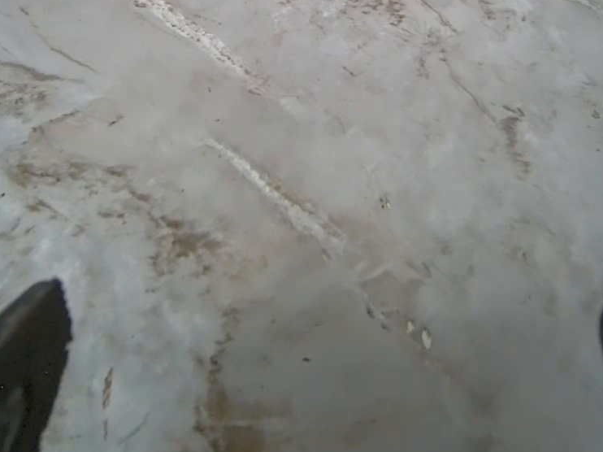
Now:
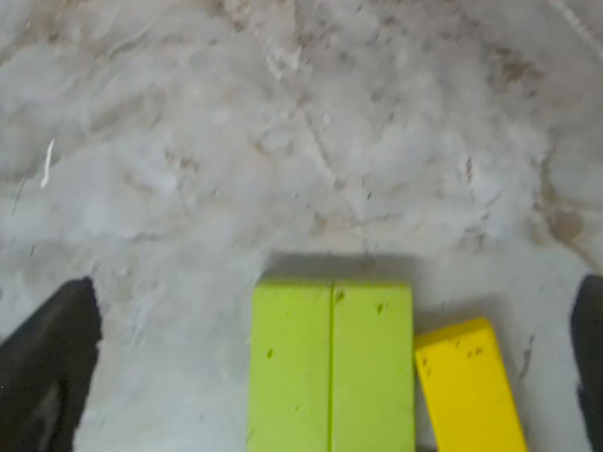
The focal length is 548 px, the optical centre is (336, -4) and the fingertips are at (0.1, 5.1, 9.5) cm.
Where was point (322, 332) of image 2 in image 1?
out of view
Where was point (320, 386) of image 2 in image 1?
out of view
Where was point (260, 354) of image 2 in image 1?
out of view
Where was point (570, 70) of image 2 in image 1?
[253, 235]
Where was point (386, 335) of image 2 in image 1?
out of view
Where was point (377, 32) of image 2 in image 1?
[17, 221]
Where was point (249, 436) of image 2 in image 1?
out of view
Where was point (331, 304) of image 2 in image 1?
out of view
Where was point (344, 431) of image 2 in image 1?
out of view
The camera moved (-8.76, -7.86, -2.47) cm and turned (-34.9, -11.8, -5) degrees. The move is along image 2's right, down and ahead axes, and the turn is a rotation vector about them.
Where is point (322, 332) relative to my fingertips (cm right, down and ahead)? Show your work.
Match in image 1: out of view, so can't triangulate
Depth ≈ 20.1 cm
Right of the camera ≈ -0.5 cm
Down from the camera ≈ 11.5 cm
Offset = (right, down, depth) - fingertips = (-0.5, 11.5, 20.1) - (0.1, 5.1, 9.5) = (-0.6, 6.4, 10.6) cm
Between the fingers? no
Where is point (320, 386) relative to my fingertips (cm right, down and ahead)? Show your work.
Match in image 1: out of view, so can't triangulate
Depth ≈ 19.6 cm
Right of the camera ≈ -0.6 cm
Down from the camera ≈ 13.0 cm
Offset = (right, down, depth) - fingertips = (-0.6, 13.0, 19.6) - (0.1, 5.1, 9.5) = (-0.7, 7.9, 10.1) cm
Between the fingers? no
